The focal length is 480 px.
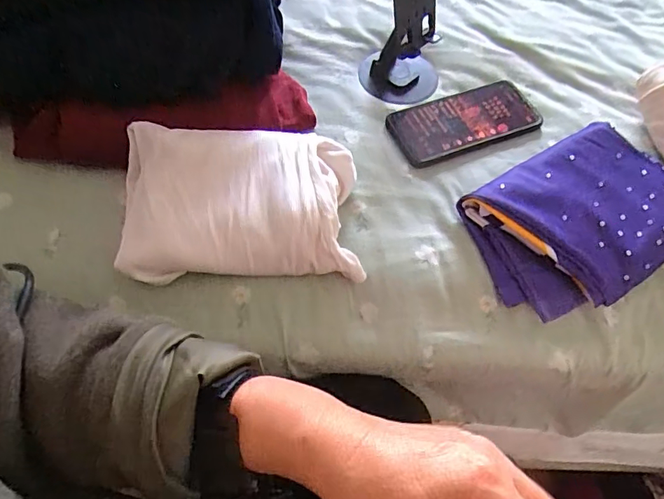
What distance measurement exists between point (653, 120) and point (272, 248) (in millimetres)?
432

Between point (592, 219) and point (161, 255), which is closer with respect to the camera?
point (161, 255)

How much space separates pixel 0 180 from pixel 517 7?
67.2 centimetres

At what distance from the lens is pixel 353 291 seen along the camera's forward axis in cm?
42.7

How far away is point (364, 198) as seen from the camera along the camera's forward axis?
18.84 inches

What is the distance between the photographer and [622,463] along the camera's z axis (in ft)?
2.071

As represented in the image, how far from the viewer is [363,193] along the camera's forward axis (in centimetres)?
48.0

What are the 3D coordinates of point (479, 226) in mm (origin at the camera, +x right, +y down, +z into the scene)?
(141, -22, 462)

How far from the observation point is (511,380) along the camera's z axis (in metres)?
0.451

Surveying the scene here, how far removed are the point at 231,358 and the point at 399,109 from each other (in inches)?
15.44

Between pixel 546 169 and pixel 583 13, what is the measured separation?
349 mm

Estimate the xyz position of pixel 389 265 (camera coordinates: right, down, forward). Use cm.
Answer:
(5.2, 1.5, 44.0)

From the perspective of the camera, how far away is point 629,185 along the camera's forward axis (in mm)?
464

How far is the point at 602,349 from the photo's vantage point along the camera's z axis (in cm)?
42.7

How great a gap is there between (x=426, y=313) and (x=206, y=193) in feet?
0.714

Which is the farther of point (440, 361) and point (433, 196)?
point (433, 196)

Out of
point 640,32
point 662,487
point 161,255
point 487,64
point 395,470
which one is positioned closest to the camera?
point 395,470

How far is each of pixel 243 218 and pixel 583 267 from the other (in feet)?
0.987

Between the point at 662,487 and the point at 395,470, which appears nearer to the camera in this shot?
the point at 395,470

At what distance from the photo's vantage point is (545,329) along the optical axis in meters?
0.426

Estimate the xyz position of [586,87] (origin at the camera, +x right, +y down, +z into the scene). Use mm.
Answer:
(310, -198, 591)

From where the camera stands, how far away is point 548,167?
483mm

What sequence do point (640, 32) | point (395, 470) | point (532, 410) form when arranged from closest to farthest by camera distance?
point (395, 470)
point (532, 410)
point (640, 32)
